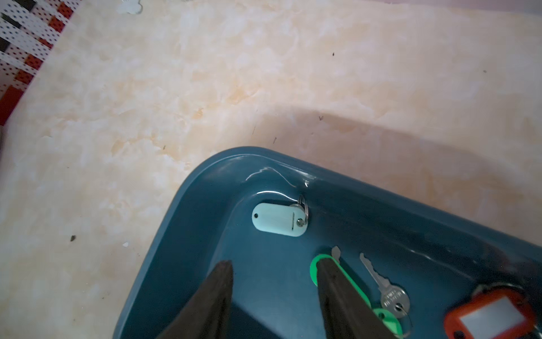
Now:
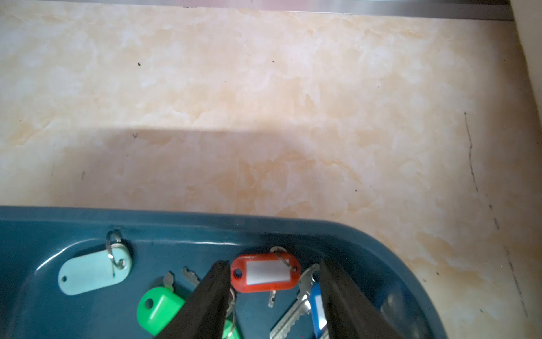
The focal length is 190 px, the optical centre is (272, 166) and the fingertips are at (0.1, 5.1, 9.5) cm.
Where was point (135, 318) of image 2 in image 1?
[308, 273]
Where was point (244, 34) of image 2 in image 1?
[453, 36]
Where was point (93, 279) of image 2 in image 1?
[277, 225]
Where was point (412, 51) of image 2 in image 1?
out of view
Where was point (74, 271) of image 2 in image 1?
[264, 213]
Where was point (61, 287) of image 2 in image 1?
[253, 221]
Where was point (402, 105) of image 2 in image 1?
out of view
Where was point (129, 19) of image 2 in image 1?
[330, 11]
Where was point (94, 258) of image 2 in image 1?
[279, 209]
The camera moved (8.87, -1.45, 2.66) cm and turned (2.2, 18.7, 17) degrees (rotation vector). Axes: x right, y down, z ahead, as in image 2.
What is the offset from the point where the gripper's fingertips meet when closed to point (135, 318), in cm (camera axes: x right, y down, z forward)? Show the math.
Match in image 1: (308, 273)
Lens distortion: small
With the camera's turn undone = (308, 273) rotated by (-2.2, -18.7, -17) degrees = (277, 273)
Parallax in x = 277 - 135 = 142 px
Pixels from centre = 277 - 272 = 5 px
Depth = (focal length * move right - pixels from centre * move ahead) / parallax = (190 * 8.87 - 5 * 2.66) / 142 = (1685.3 - 13.3) / 142 = 1672 / 142 = 11.8 cm
Right of the camera ~ -8.6 cm
Down from the camera ~ 8.8 cm
From the fingertips = (right, down, depth) - fingertips = (-8.6, 8.8, 11.8) - (0.1, 5.1, 9.5) = (-8.7, 3.7, 2.3) cm
Would closing now pinch that exact spot? no
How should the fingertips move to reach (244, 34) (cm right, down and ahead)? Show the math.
Match in image 1: (453, 36)
Lens distortion: small
With the camera's turn undone = (453, 36) rotated by (-2.2, -18.7, -17) degrees = (325, 38)
Parallax in x = 325 - 244 = 81 px
Pixels from centre = 325 - 272 = 53 px
Depth = (focal length * move right - pixels from centre * move ahead) / parallax = (190 * 8.87 - 53 * 2.66) / 81 = (1685.3 - 140.98) / 81 = 1544.32 / 81 = 19.1 cm
Right of the camera ~ -2.8 cm
Down from the camera ~ -12.4 cm
From the fingertips = (right, down, depth) - fingertips = (-2.8, -12.4, 19.1) - (0.1, 5.1, 9.5) = (-2.9, -17.5, 9.6) cm
Would closing now pinch that exact spot? no
